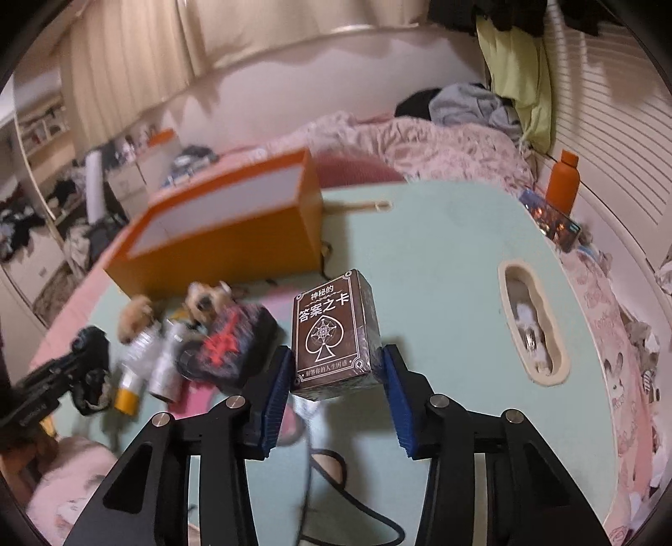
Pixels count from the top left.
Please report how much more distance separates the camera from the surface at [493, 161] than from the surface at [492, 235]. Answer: 38.5 centimeters more distance.
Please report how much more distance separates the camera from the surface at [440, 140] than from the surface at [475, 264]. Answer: 50.6 centimeters more distance.
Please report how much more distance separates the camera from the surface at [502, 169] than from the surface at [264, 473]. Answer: 45.1 centimeters more distance.
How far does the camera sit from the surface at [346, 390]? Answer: Approximately 11.0 centimeters.
